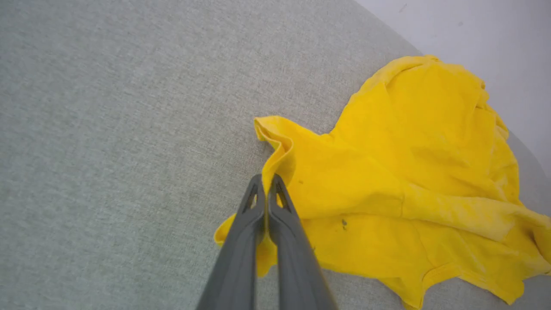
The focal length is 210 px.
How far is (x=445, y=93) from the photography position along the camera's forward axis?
0.793ft

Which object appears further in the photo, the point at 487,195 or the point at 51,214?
the point at 487,195

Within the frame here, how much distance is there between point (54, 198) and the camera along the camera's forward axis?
0.112m

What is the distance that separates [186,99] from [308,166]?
0.096m

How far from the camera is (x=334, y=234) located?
5.73 inches

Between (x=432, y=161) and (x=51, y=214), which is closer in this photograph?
(x=51, y=214)

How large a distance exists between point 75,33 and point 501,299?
0.443 m

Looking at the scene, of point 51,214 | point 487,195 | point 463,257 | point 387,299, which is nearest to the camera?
point 51,214

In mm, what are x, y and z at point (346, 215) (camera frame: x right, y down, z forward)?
(52, 47, 152)

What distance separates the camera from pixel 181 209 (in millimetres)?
130

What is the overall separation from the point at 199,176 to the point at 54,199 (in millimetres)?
77

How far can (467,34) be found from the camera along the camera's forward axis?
448mm

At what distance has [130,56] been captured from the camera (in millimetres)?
142

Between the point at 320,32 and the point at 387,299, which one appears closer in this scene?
the point at 387,299

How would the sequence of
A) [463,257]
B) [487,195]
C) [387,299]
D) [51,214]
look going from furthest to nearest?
1. [487,195]
2. [463,257]
3. [387,299]
4. [51,214]

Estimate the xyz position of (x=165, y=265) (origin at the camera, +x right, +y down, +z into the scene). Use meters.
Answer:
(-0.063, 0.068, 0.123)

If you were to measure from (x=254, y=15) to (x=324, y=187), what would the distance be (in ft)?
0.563

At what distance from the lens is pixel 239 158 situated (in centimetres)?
14.7

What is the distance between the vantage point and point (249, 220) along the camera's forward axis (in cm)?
7.3

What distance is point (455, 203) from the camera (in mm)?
180

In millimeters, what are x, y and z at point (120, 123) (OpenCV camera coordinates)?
(-94, -16, 129)

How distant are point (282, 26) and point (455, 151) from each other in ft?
0.700

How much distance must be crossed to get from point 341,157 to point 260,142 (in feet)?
0.193
